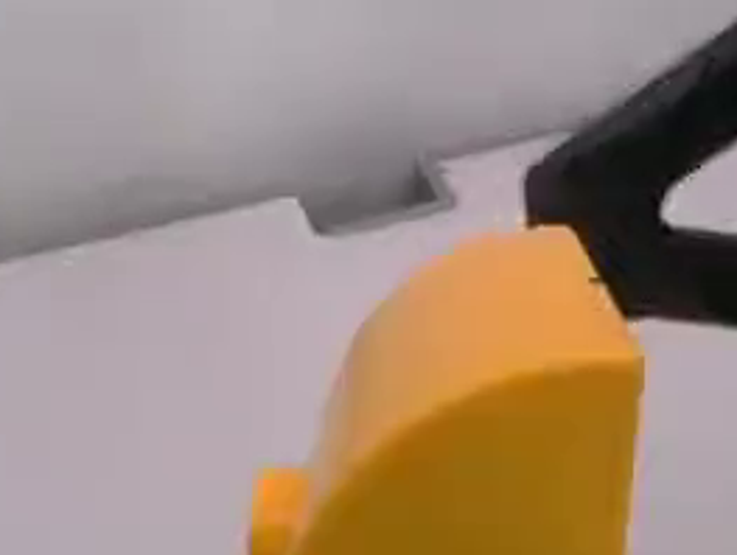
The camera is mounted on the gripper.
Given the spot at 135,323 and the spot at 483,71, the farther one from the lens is the spot at 483,71.
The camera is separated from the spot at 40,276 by 45 centimeters.
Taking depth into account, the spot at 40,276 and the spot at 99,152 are 6 centimeters apart.
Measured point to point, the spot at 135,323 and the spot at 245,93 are 11 centimeters apart.
